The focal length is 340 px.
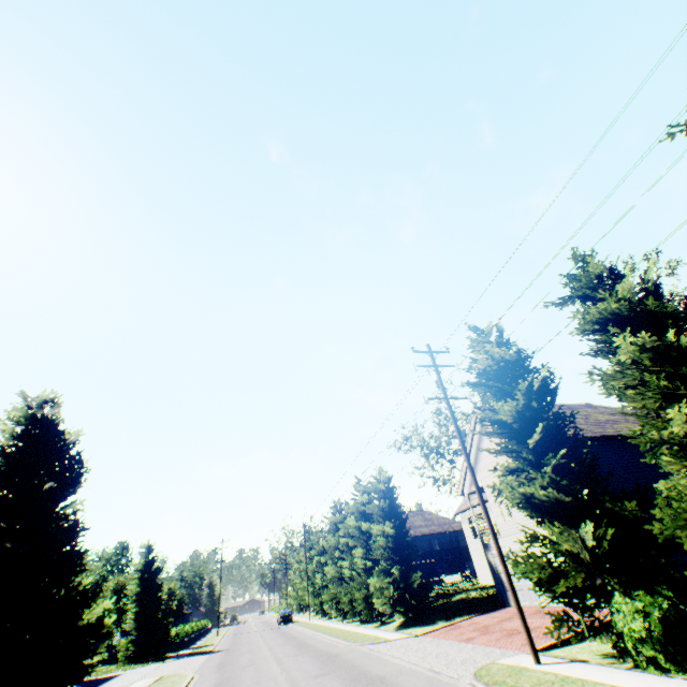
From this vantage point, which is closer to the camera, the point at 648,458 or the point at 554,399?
the point at 648,458

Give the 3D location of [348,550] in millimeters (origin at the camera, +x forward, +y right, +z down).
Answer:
(35188, 495, 21167)

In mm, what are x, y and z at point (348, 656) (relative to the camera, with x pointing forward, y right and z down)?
(17172, 241, 15643)

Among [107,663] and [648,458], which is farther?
[107,663]

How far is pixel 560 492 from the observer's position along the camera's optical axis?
11992 millimetres

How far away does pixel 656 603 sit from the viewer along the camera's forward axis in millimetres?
8516

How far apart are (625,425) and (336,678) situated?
66.4ft

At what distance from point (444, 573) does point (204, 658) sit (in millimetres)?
41429

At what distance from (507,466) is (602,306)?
6.64m

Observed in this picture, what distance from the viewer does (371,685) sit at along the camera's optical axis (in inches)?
452

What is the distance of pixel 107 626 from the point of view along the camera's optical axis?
1602cm

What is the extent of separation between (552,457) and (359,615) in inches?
1103

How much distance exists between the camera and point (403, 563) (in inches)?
1016

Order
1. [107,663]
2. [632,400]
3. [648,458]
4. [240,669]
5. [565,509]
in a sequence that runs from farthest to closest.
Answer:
[107,663] → [240,669] → [565,509] → [632,400] → [648,458]

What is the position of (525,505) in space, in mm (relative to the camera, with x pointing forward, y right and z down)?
(12531, 6638, 5894)

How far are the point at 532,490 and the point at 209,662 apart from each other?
25.5m

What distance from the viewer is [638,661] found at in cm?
852

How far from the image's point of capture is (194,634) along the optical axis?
44188 millimetres

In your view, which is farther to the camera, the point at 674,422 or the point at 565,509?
the point at 565,509

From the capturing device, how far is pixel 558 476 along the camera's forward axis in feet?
38.4

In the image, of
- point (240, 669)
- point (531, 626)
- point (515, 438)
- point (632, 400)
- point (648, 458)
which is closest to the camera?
point (648, 458)

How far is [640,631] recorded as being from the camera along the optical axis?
27.7 ft

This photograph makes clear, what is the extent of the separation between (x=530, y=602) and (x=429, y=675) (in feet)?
39.0
